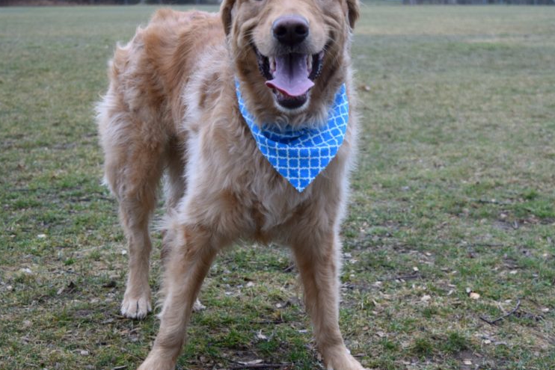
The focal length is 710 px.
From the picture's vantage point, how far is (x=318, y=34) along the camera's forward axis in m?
3.24

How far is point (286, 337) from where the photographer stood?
4.04 meters

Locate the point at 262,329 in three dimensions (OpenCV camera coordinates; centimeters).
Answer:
(-9, 84, 414)

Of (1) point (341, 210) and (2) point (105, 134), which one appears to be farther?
(2) point (105, 134)

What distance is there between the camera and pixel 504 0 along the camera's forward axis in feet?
201

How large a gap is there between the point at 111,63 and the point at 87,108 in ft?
18.3

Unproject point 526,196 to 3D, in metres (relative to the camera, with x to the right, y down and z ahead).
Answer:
(2.28, 0.10, 6.43)

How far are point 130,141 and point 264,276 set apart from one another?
4.24ft

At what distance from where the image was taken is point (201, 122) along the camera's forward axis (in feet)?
12.4

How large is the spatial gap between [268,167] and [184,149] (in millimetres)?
1095

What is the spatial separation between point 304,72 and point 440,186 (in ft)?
12.4

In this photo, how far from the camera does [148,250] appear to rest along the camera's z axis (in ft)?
14.8

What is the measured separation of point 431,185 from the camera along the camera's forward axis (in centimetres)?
678

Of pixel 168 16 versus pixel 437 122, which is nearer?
pixel 168 16

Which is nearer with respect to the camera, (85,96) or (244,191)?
(244,191)

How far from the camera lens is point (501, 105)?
1065 centimetres

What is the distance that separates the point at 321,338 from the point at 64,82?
9.66 meters

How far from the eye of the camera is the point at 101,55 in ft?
51.9

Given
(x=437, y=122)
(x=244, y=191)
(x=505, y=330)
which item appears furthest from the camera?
(x=437, y=122)

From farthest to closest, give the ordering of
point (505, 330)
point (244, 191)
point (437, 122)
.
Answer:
point (437, 122), point (505, 330), point (244, 191)

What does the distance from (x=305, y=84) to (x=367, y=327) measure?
1.60 meters

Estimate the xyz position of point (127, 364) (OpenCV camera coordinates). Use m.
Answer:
(-0.77, 0.93, 3.70)

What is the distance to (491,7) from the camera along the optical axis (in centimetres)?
4814
